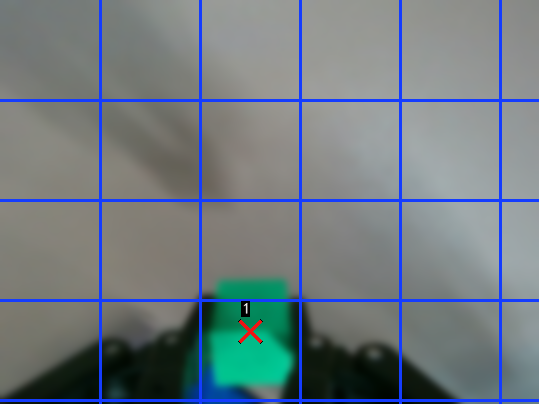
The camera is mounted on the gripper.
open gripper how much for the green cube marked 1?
3.4 cm.
